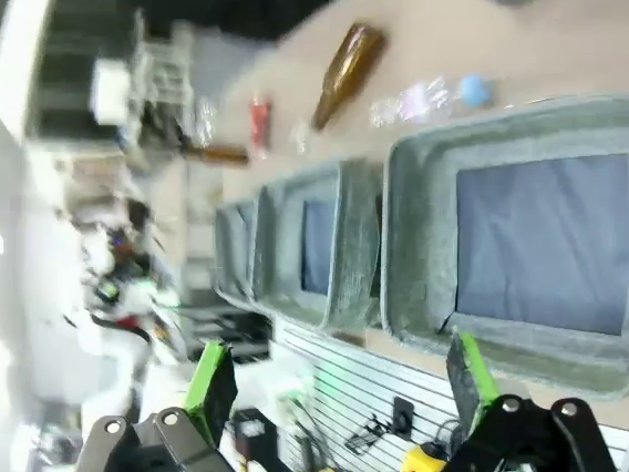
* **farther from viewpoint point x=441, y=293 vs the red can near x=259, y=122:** The red can near x=259, y=122
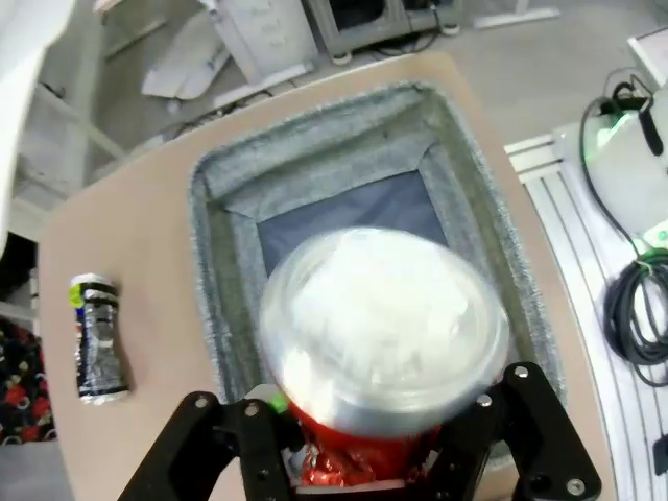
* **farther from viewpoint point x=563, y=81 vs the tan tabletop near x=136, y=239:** Point x=563, y=81
